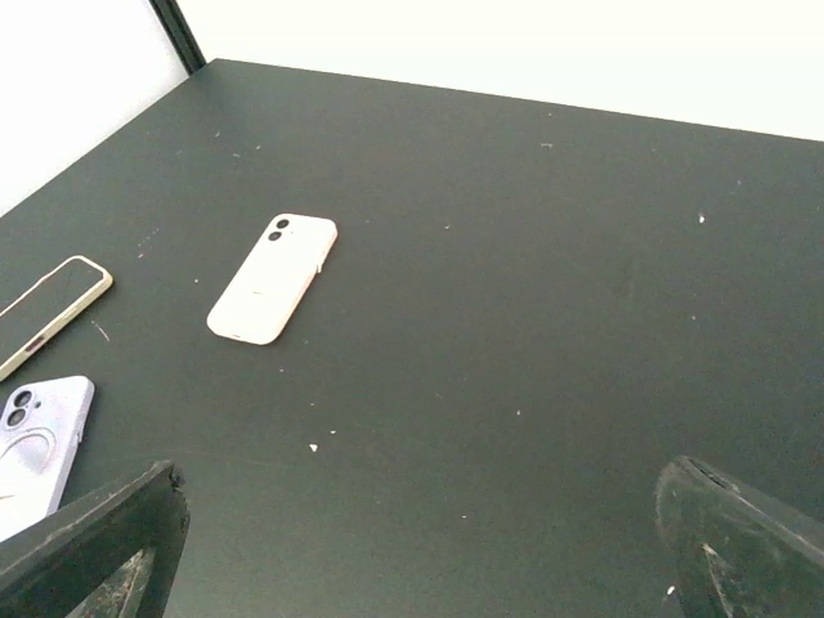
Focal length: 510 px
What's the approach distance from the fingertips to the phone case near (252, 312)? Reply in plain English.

About 34.1 centimetres.

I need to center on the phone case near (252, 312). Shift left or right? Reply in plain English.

Left, judging by the image.

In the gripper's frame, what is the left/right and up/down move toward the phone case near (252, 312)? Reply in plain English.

It's 15.0 centimetres left and 13.1 centimetres down.

